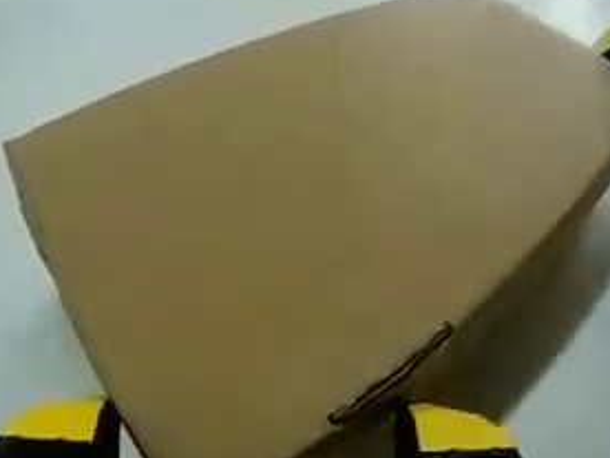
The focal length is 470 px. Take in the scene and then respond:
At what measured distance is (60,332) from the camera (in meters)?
0.207

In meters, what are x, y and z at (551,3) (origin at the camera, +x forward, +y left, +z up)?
(0.517, -0.345, 0.295)

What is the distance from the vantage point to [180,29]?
41.1 centimetres

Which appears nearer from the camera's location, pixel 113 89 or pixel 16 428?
pixel 16 428

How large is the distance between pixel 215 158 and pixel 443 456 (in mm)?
109

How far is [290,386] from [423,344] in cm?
3.4

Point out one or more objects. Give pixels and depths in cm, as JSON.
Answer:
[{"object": "closed shoe box", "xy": [328, 211], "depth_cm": 13.5}]

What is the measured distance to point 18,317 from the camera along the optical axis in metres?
0.209

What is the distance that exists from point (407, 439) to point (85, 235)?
103 millimetres

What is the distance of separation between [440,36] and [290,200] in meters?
0.132

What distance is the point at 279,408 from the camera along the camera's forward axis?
3.89 inches

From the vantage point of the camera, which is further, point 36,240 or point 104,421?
point 36,240

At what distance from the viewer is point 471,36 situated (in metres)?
0.213

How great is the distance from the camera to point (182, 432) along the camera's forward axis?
93 millimetres

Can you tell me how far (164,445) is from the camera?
91 millimetres

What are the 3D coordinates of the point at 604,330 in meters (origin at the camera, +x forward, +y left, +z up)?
(0.216, -0.167, -0.059)

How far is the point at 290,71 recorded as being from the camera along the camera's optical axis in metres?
0.180

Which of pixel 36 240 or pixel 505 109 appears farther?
pixel 505 109
